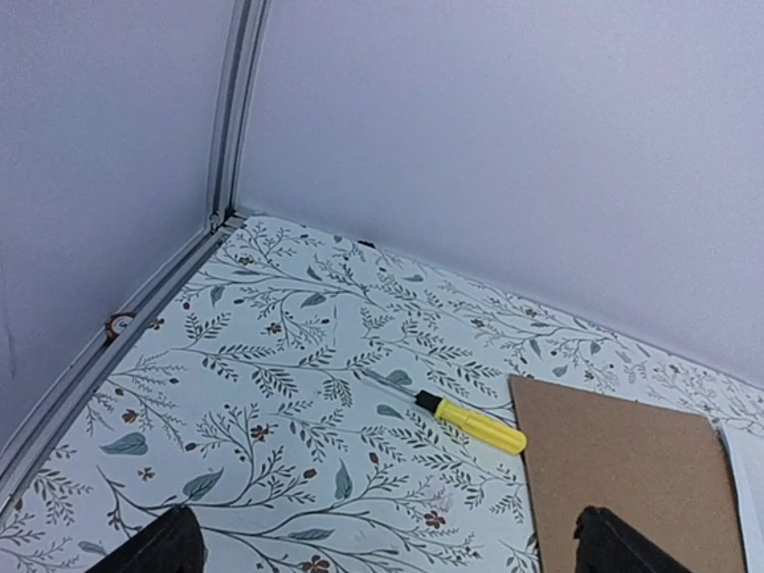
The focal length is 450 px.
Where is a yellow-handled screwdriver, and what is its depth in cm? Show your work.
Location: (477, 424)
Edge pixels: (362, 371), (524, 446)
Apparent size = √((524 − 362)² + (446 − 371)²) = 179 px
Physical size ≈ 15.2 cm
Depth = focal length × physical size ÷ apparent size = 450 × 15.2 ÷ 179 = 38.2 cm
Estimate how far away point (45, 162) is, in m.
0.24
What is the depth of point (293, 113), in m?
0.50
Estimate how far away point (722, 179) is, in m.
0.45
